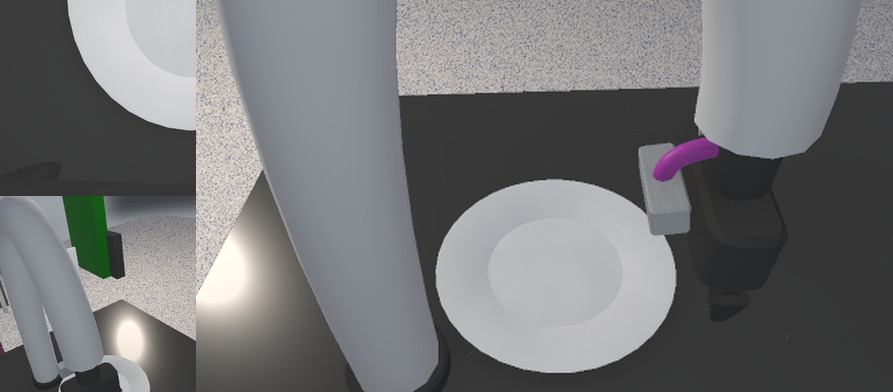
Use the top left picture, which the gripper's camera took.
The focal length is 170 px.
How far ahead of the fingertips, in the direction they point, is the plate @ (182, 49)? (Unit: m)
0.090 m
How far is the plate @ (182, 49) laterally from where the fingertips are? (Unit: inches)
Right: 2.2 in
